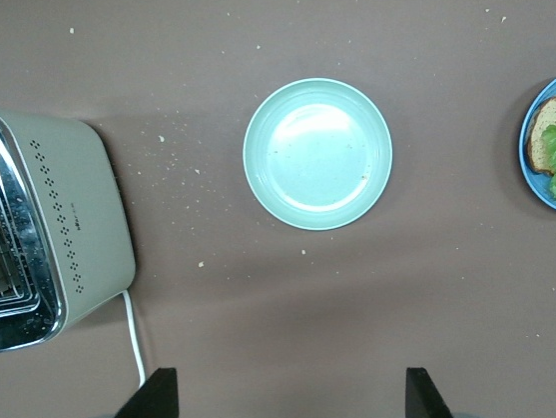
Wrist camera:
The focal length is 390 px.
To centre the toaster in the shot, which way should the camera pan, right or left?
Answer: left
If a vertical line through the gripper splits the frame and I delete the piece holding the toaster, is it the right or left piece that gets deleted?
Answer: left
